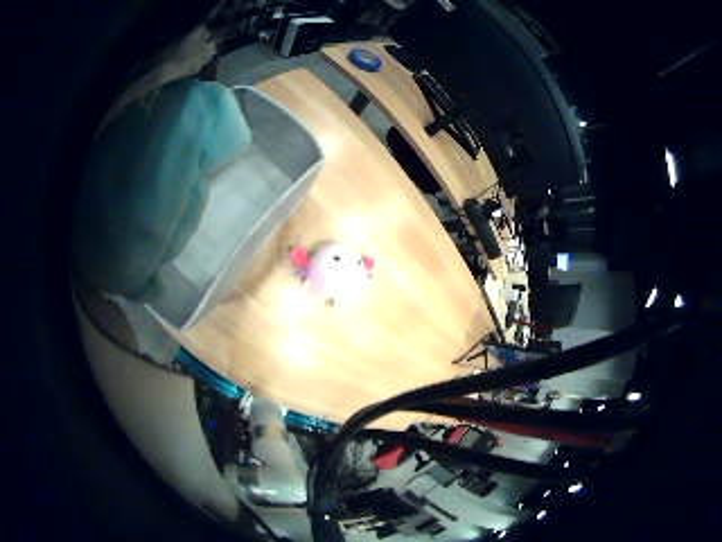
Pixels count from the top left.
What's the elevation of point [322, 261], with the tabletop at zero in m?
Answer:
It's 0.076 m up.
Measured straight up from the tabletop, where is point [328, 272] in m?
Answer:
Its height is 0.086 m.
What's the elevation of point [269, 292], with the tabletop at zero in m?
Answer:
Its height is 0.000 m.
